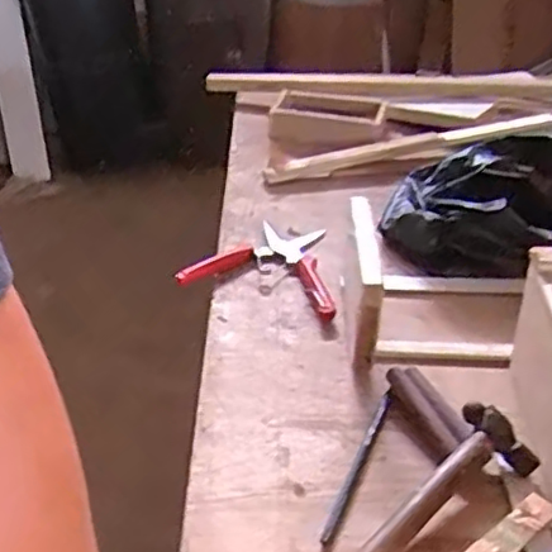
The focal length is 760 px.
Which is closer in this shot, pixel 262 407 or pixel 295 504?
pixel 295 504

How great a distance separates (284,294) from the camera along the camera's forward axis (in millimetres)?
709

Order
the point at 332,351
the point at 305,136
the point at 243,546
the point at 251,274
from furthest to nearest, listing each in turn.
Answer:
1. the point at 305,136
2. the point at 251,274
3. the point at 332,351
4. the point at 243,546

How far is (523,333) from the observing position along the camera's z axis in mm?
608

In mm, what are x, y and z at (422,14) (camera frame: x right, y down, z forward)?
(456, -818, 2518)

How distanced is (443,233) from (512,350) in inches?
6.11

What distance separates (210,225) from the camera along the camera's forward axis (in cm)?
83.6

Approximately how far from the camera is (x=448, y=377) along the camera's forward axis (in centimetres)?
64.3

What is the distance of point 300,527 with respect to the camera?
499mm

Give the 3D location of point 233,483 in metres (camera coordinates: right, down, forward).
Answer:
(-0.030, 0.148, 0.531)

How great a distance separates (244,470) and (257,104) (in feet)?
1.99

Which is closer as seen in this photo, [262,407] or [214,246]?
[262,407]

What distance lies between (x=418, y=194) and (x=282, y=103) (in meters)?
0.27

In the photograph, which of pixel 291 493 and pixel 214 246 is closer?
pixel 291 493

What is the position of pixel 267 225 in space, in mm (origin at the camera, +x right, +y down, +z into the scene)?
(-9, -51, 802)

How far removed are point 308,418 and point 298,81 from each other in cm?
56.6

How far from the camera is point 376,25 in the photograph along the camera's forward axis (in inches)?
100.63

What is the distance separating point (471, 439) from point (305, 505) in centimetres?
12.1

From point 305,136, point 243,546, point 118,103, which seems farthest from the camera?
point 118,103

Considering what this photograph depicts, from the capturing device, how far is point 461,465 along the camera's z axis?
0.52 metres

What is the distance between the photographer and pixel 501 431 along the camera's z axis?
20.94 inches

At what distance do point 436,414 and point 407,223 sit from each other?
264mm

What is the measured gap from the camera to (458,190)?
800 millimetres
